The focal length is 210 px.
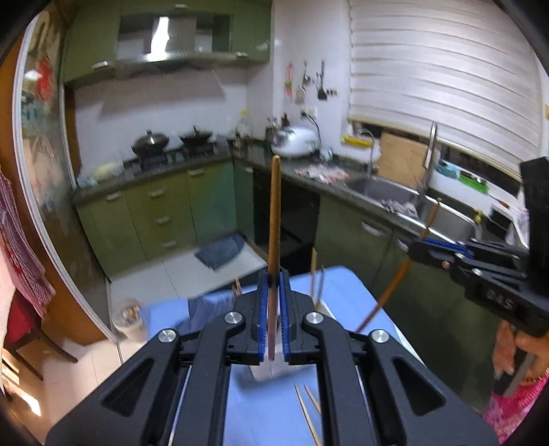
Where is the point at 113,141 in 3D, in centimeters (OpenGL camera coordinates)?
(-136.6, 72.1, -132.8)

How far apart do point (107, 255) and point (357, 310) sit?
5.483 ft

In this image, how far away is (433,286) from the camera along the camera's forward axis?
0.629m

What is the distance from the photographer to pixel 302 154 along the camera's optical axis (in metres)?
1.435

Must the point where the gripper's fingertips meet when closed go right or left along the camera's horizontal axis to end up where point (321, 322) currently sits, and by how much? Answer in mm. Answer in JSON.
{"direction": "right", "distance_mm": 20}

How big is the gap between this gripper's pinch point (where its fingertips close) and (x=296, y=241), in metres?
1.170

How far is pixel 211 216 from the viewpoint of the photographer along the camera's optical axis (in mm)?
1723

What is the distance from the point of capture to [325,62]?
3.982ft

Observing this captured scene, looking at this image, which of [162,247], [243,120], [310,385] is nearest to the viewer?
[310,385]

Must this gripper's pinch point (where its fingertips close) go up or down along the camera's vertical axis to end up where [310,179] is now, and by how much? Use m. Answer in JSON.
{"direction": "up", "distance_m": 0.268}

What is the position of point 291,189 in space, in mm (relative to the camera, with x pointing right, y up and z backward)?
(105, 200, -1164)

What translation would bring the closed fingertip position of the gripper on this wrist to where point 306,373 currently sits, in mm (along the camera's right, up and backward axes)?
(70, -262, -213)

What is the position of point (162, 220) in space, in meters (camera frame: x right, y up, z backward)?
(-0.833, 0.035, -1.445)

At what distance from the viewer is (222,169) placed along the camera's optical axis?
157.8 cm

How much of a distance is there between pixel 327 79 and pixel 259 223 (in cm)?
123.1

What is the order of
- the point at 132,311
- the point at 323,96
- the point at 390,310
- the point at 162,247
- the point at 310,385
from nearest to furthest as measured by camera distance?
the point at 310,385 < the point at 390,310 < the point at 132,311 < the point at 323,96 < the point at 162,247

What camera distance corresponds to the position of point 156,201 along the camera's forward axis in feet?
4.439

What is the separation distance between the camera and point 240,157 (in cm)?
149.7

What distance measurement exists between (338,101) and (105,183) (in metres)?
1.762

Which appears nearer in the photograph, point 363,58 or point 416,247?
point 416,247

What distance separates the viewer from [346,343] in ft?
0.210

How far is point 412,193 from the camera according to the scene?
0.976 meters

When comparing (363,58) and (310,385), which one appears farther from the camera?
(363,58)

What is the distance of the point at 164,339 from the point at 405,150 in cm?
138.2

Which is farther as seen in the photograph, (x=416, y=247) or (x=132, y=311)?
(x=132, y=311)

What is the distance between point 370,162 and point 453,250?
1.190 meters

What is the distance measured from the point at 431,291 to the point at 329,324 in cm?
86.5
